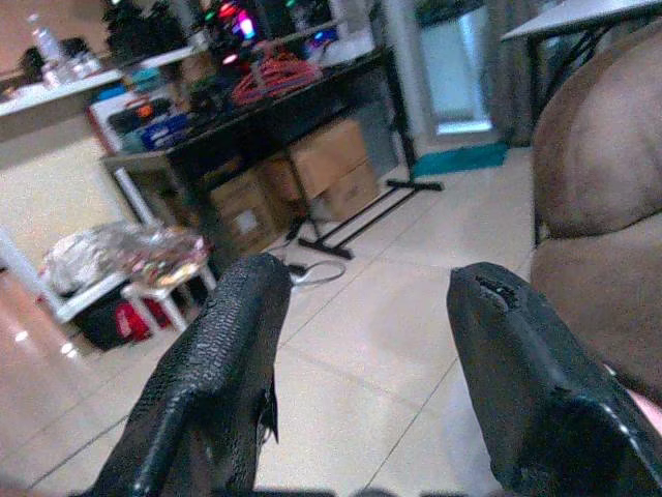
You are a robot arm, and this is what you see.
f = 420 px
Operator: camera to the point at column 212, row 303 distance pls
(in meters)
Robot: Its depth is about 0.076m.
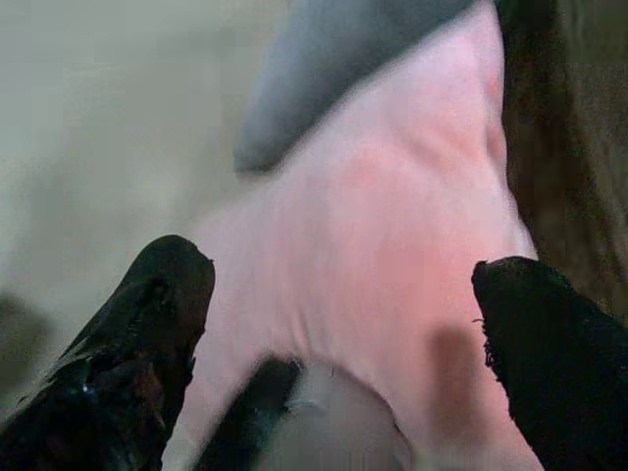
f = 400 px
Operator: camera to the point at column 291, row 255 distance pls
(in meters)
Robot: Its depth is about 0.235m.
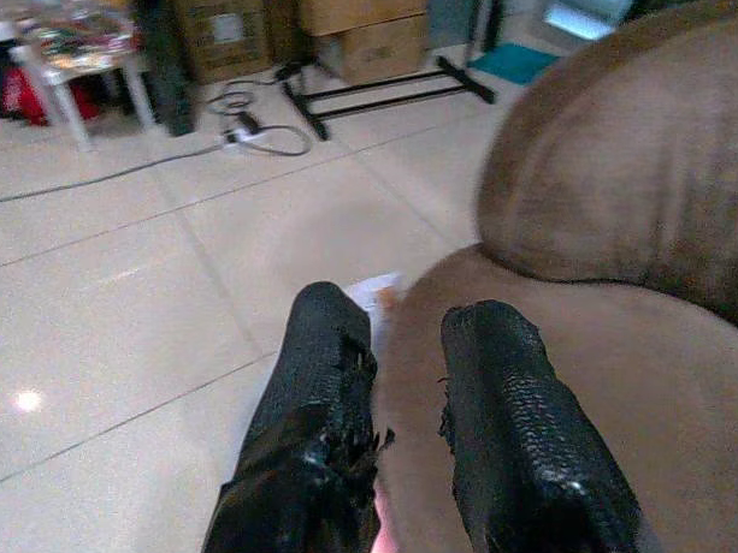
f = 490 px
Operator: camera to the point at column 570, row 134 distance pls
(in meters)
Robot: Its depth is about 0.549m.
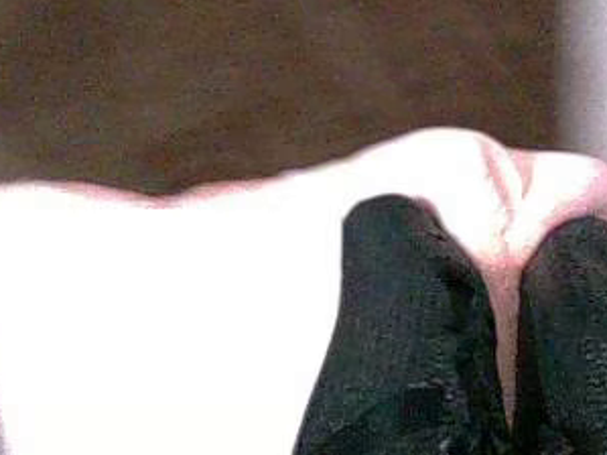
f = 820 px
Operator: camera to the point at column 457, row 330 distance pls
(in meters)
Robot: Its depth is about 0.068m.
